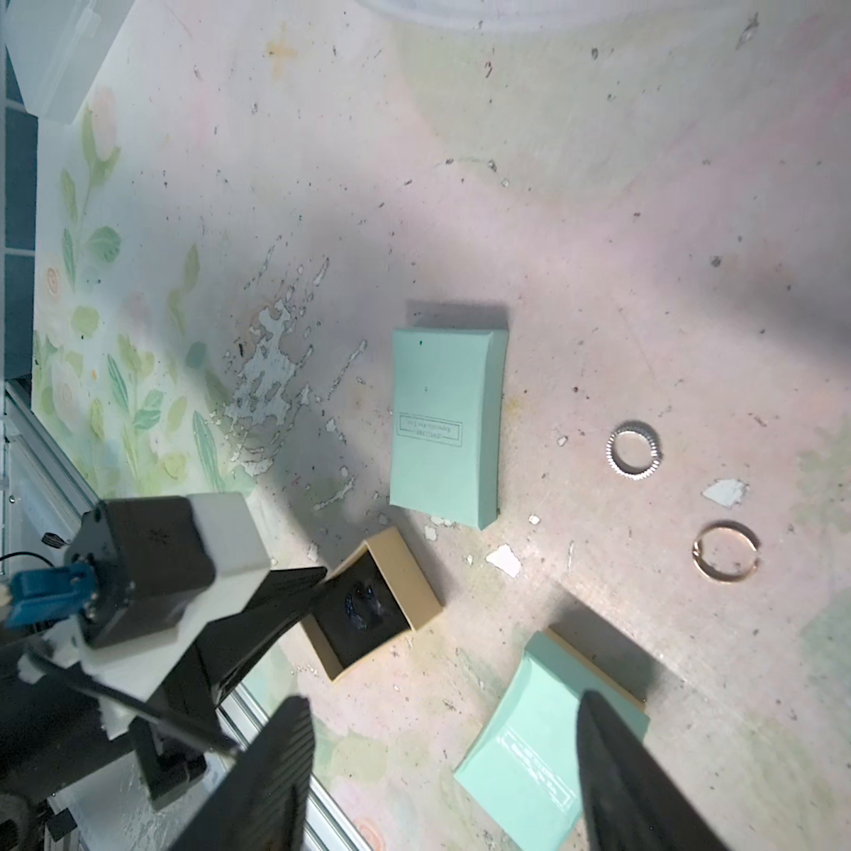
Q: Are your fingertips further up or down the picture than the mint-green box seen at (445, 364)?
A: down
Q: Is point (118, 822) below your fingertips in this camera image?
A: yes
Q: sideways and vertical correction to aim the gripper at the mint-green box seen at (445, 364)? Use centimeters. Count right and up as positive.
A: (+0.5, +2.3)
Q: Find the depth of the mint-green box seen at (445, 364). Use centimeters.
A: 20.6
